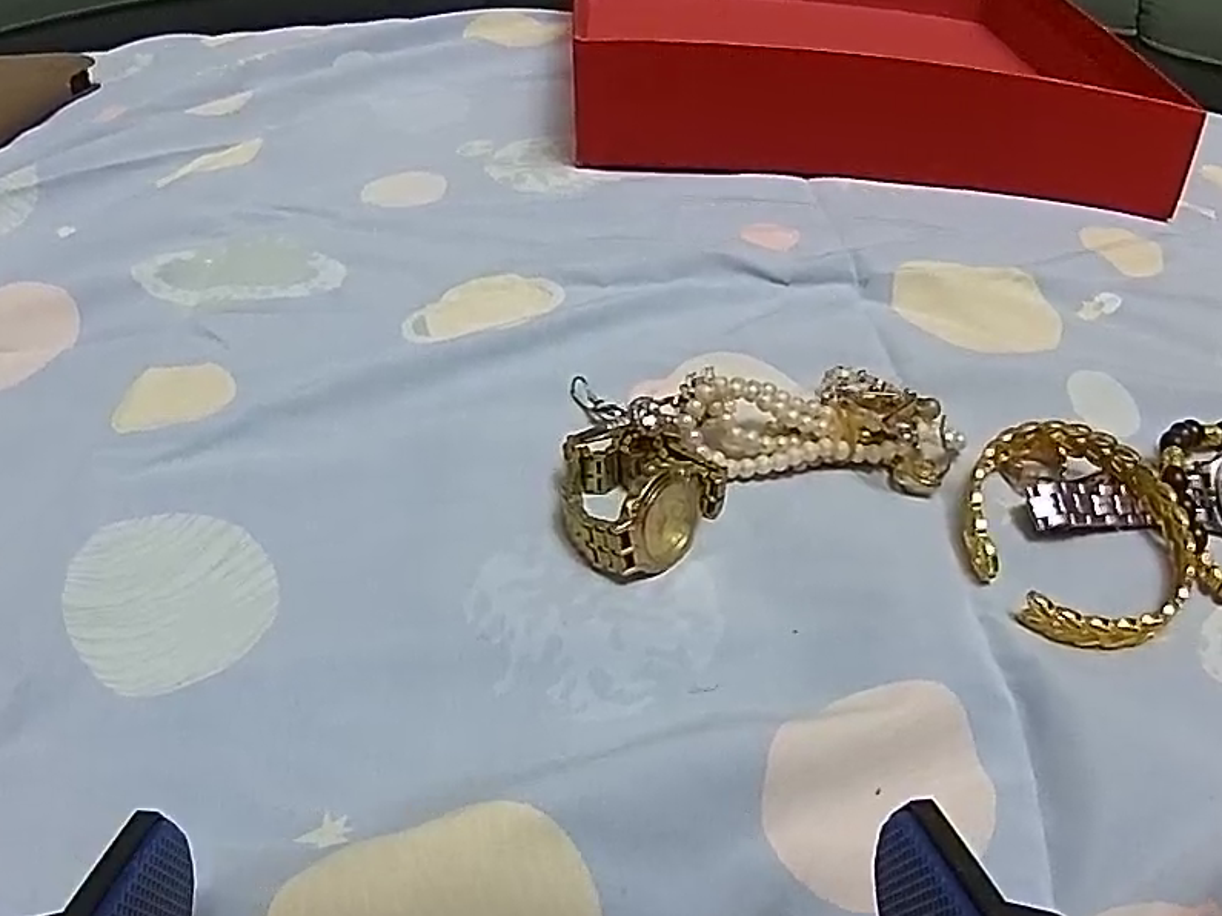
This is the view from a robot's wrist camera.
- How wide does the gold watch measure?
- 3 cm
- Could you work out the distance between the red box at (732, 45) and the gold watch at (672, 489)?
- 18 cm
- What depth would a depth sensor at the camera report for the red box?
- 27 cm
